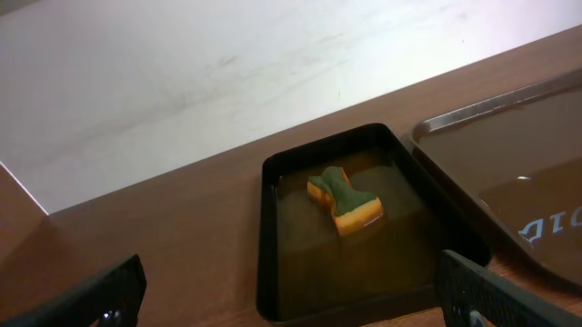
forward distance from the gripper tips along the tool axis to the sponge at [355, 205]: 19.8 cm.
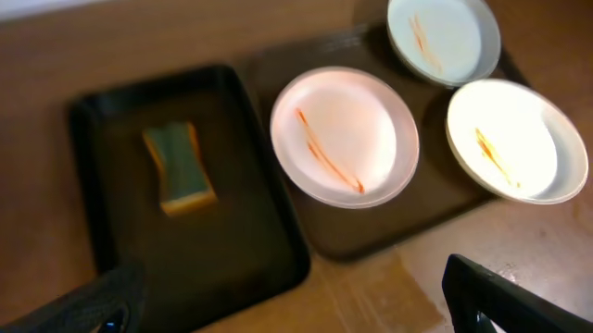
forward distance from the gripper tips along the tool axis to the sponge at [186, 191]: 19.9 cm.
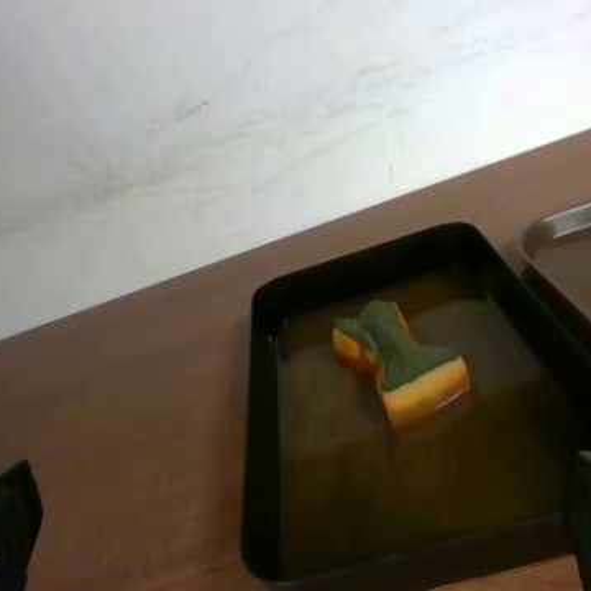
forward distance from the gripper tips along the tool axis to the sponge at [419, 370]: 19.9 cm.
